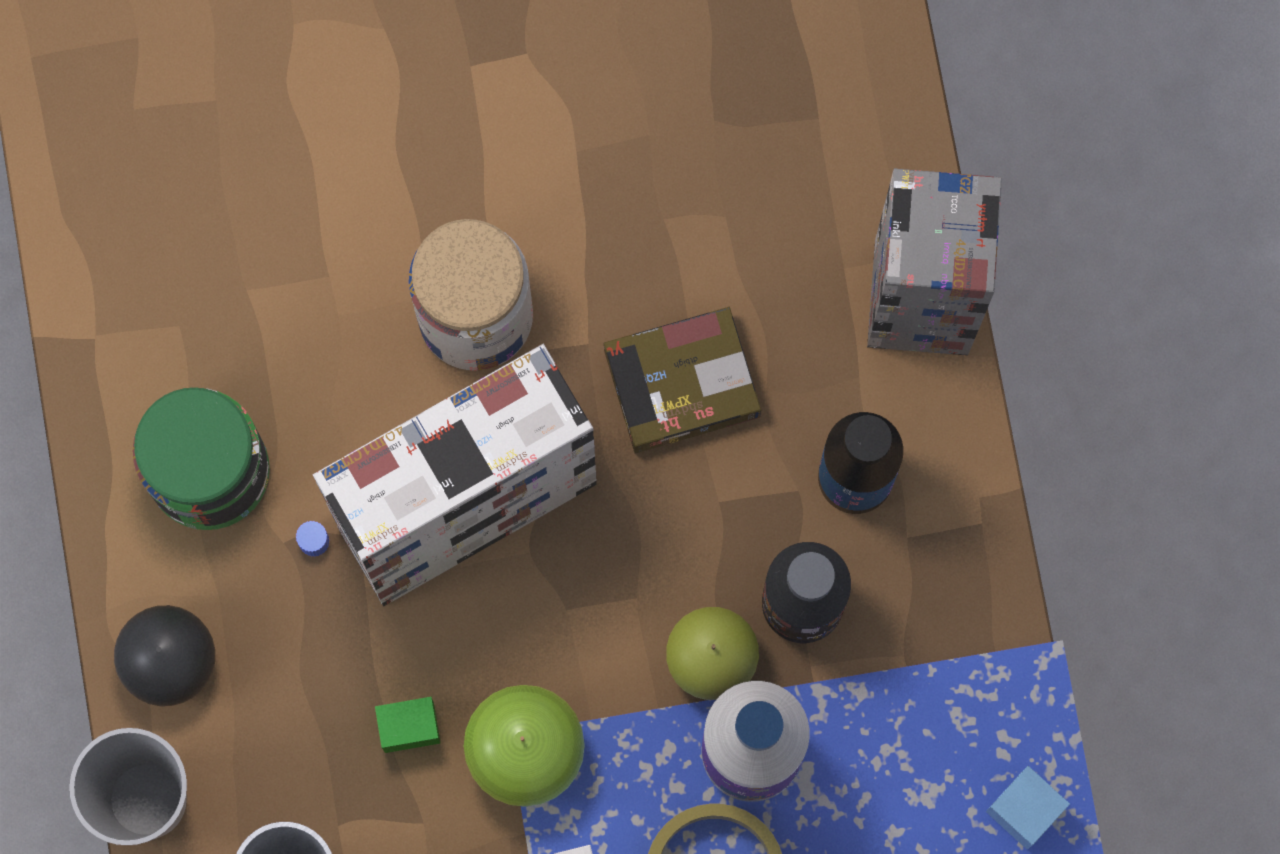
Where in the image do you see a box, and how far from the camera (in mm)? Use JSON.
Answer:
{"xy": [934, 261], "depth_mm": 2437}

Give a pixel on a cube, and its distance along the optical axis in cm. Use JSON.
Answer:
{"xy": [1027, 807], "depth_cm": 253.2}

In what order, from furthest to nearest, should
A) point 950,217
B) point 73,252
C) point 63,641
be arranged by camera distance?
1. point 63,641
2. point 73,252
3. point 950,217

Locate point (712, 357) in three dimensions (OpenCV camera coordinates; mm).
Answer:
(49, -47, 2599)

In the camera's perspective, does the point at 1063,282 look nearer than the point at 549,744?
No

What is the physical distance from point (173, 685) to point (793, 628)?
0.407 m

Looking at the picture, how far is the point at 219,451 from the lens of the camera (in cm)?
251.3

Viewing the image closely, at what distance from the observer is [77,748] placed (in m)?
3.426

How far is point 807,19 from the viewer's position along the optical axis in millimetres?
2672

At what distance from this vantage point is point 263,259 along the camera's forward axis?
8.662ft

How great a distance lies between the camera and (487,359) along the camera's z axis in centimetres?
259.0

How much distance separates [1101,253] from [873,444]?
108.7 centimetres

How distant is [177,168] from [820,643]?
547 mm

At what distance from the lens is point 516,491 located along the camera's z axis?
8.090 feet

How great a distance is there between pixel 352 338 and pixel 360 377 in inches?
1.09

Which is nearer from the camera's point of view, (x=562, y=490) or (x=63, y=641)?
(x=562, y=490)

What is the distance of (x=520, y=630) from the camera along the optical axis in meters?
2.593

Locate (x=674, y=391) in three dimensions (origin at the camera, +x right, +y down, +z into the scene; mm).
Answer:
(23, -24, 2595)

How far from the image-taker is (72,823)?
11.201ft
